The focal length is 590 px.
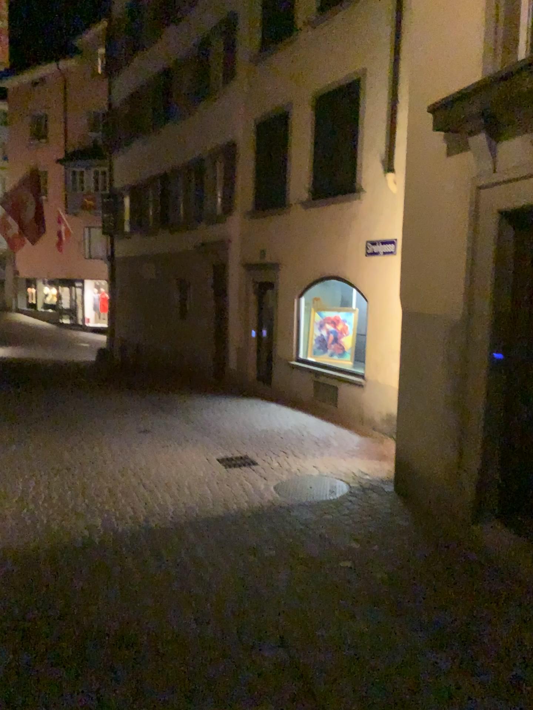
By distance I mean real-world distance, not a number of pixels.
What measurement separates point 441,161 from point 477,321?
4.33 feet

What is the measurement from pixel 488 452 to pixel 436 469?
0.50 m

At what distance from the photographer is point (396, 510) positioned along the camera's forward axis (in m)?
4.94

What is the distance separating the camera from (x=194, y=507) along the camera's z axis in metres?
4.84

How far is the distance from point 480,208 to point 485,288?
0.58m

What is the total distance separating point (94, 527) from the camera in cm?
445

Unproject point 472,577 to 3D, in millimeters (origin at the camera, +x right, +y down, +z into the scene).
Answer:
(1294, 1440, 3719)

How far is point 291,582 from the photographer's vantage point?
143 inches

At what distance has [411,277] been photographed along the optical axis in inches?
193

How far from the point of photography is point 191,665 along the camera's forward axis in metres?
2.73

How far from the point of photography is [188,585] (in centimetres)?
358

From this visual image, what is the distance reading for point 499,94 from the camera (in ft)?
12.2

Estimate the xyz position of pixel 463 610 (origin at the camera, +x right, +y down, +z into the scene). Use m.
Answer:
(1.10, 1.46, 3.30)

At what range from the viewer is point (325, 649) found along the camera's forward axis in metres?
2.89

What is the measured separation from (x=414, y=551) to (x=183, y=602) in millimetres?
1655

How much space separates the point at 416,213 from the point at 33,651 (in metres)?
4.02

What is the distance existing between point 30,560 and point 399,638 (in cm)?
237

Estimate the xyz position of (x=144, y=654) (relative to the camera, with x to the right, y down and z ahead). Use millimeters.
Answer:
(-579, 1471, 2840)
